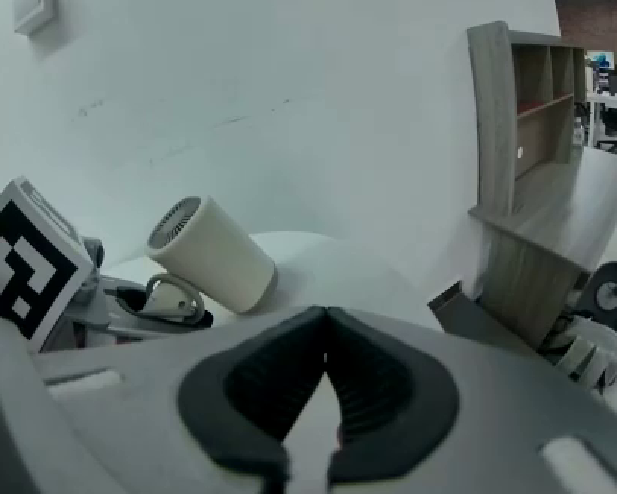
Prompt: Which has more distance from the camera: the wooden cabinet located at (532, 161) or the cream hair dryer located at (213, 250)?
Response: The wooden cabinet.

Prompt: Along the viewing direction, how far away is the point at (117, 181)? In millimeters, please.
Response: 390 millimeters.

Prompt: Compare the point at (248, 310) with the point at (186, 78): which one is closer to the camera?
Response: The point at (248, 310).

